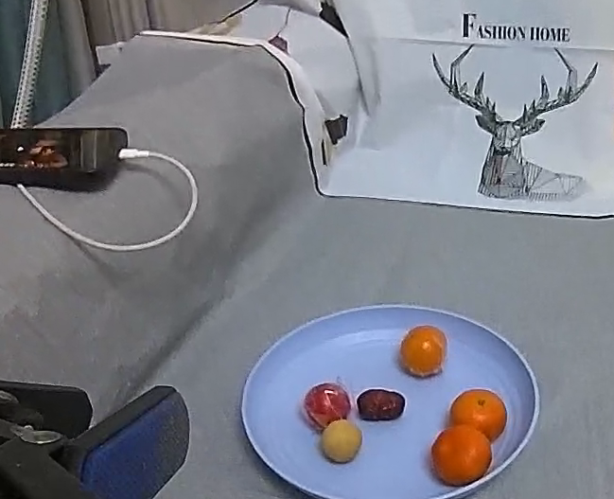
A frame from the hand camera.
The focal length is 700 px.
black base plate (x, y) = Not in this picture
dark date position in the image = (382, 405)
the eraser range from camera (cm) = No eraser visible
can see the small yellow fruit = Yes
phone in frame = Yes
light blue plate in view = Yes
